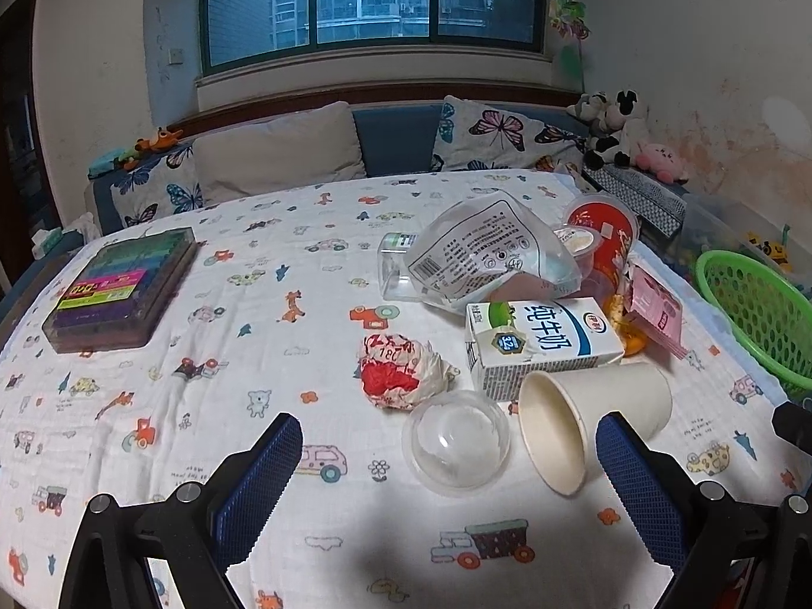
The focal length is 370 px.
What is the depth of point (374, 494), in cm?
19.7
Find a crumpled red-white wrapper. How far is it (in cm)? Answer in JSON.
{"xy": [400, 370], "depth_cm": 22.2}
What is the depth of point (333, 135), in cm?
107.9
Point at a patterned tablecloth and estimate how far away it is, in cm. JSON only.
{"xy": [270, 361], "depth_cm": 27.8}
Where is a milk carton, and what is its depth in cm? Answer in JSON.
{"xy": [542, 343], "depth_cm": 24.1}
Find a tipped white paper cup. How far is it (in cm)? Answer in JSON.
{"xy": [589, 420], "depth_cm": 17.1}
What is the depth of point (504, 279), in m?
0.258
